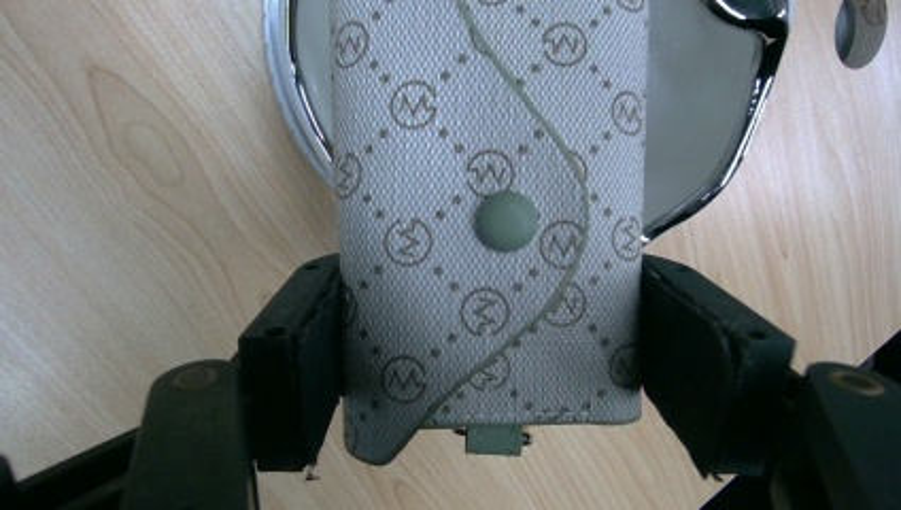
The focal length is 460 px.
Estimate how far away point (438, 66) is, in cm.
7.1
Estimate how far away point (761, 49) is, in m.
0.113
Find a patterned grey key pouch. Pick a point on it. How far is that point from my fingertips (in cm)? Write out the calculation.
Where the fingertips would meet: pixel (485, 290), depth ≈ 11.2 cm
Patterned grey key pouch: pixel (489, 90), depth ≈ 7.1 cm
Forward = object depth − fingertip depth = 7.1 − 11.2 = -4.1 cm
Right of the fingertips ≈ -0.3 cm
Down from the fingertips ≈ -3.4 cm
Distance = √(forward² + right² + down²) = √((-4.1)² + (-0.3)² + (-3.4)²) = 5.3 cm
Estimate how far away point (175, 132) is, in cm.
16.7
